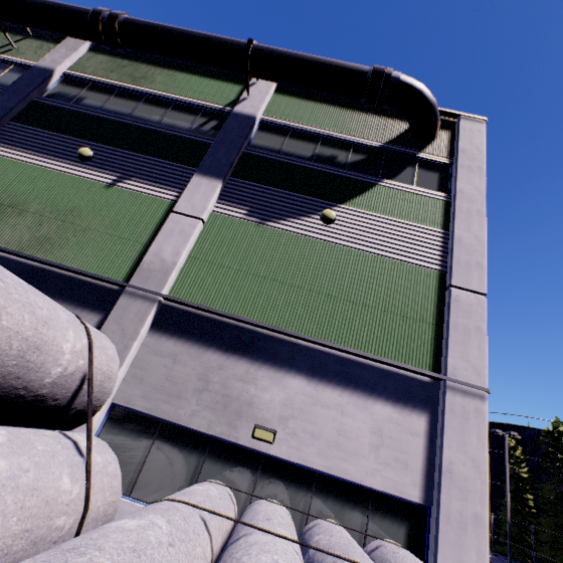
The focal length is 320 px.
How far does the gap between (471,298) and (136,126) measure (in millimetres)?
11976

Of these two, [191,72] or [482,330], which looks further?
[191,72]

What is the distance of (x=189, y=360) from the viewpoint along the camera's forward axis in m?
7.64

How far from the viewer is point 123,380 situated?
7425 millimetres

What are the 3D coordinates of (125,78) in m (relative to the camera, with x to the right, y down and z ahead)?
(-6.02, -7.85, 12.49)

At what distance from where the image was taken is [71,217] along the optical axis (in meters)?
9.44

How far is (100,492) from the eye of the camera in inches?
200

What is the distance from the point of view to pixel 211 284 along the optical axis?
28.0ft

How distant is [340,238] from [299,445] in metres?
5.45

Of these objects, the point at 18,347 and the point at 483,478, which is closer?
the point at 18,347

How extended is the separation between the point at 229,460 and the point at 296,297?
13.0 ft

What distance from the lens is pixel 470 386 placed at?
23.5 feet

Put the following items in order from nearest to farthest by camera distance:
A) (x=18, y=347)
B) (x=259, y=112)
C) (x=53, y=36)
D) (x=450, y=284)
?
(x=18, y=347) < (x=450, y=284) < (x=259, y=112) < (x=53, y=36)

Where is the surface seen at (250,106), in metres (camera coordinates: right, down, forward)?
(-1.09, -6.39, 11.59)

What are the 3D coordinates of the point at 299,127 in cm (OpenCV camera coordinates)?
(66, -557, 1144)

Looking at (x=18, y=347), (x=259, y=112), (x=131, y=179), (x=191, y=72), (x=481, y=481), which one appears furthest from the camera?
(x=191, y=72)

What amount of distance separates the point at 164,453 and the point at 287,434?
2.57 m

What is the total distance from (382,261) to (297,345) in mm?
3417

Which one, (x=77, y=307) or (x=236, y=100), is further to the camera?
(x=236, y=100)

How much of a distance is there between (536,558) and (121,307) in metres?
43.0

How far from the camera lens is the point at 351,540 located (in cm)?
471

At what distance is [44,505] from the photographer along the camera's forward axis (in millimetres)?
3888

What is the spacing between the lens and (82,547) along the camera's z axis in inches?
79.8
